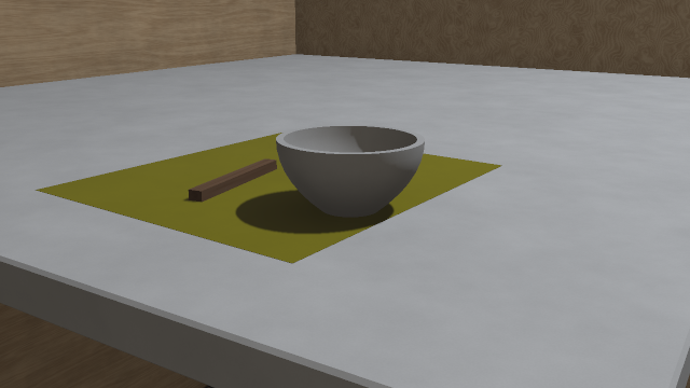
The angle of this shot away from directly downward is 74°.
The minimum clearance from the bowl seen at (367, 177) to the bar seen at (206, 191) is 0.06 metres.
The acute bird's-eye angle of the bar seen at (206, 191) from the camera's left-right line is 66°.
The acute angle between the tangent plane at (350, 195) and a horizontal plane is 55°.
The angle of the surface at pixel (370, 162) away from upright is 6°.
